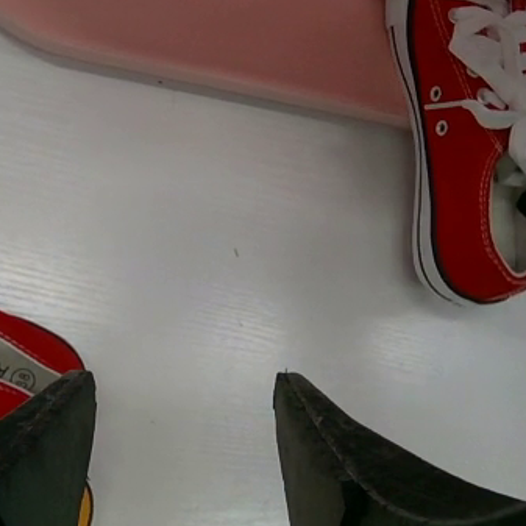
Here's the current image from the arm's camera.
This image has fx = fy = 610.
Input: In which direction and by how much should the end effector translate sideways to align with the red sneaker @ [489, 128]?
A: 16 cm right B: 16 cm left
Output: A
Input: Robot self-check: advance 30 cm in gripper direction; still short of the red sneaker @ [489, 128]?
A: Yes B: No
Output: B
